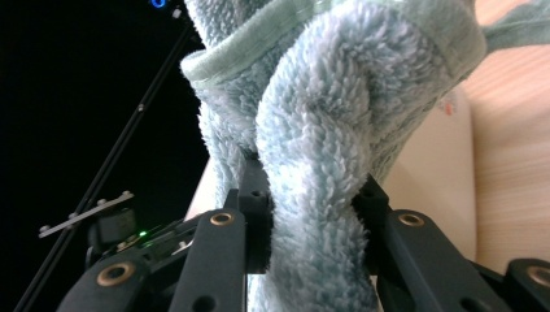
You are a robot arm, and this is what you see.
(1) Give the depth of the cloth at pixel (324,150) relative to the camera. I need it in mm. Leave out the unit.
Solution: 66
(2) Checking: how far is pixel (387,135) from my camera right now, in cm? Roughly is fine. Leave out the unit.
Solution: 8
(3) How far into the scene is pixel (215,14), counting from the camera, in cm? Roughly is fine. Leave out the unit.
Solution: 8
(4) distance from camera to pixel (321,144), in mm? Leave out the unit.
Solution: 67
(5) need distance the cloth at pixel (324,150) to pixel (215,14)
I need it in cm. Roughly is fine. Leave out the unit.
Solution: 5
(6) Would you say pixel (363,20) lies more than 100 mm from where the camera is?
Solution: no
